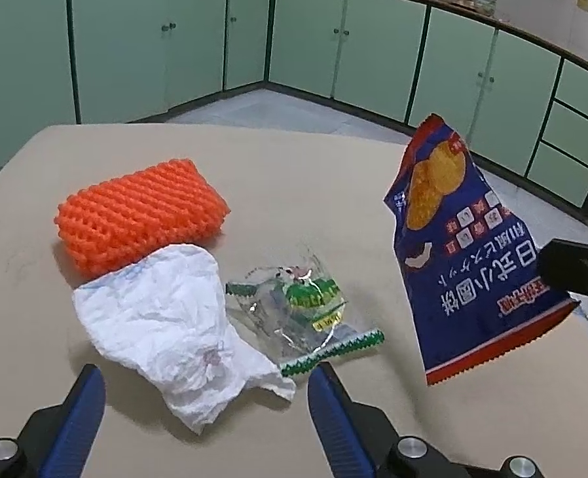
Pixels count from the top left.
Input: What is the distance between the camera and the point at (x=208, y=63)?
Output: The depth is 1.86 m.
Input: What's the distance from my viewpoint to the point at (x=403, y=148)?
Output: I'd say 0.49 m.
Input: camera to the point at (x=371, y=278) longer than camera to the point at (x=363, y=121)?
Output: No
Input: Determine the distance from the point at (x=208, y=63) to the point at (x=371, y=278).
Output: Around 1.89 m.
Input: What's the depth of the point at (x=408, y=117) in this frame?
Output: Approximately 2.03 m.
